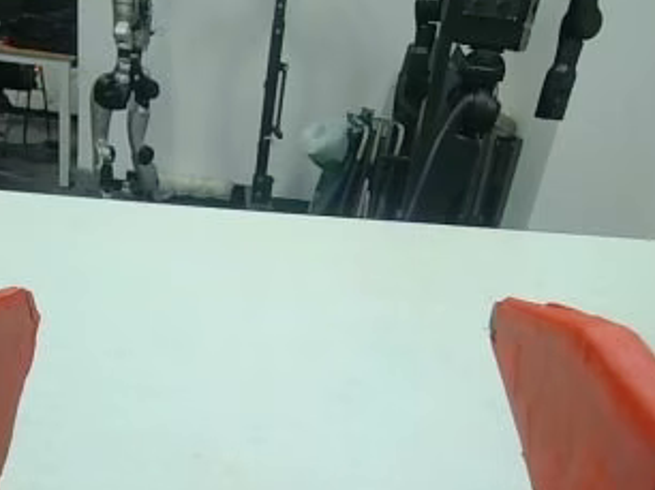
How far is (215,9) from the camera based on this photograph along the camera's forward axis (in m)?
3.064

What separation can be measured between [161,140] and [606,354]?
322.9 cm

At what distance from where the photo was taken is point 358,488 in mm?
239

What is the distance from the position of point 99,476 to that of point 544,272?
46.1 cm

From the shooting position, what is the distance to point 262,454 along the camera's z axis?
10.01 inches

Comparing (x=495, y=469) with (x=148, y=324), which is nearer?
(x=495, y=469)

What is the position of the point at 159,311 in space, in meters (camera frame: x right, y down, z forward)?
(-0.104, 0.040, 0.393)

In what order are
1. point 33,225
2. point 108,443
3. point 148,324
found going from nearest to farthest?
point 108,443 < point 148,324 < point 33,225

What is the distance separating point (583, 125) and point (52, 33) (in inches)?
97.94

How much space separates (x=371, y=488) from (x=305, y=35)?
314.4 cm

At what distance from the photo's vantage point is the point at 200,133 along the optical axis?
10.456ft

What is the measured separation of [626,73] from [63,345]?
222.9 cm

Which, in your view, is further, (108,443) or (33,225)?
(33,225)

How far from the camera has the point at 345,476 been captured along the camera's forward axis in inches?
9.73

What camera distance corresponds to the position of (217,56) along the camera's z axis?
3.116m

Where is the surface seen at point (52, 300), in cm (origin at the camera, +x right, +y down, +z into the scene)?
(-17.0, 3.3, 38.7)

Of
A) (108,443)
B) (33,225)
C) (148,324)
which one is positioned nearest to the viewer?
(108,443)

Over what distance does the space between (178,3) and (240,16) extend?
28.0cm

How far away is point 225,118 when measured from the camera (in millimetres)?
3177

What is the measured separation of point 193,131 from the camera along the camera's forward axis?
3182 millimetres

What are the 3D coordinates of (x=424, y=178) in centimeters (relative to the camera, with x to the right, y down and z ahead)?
(30.5, -20.2, 216.3)

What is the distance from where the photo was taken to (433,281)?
1.727 feet
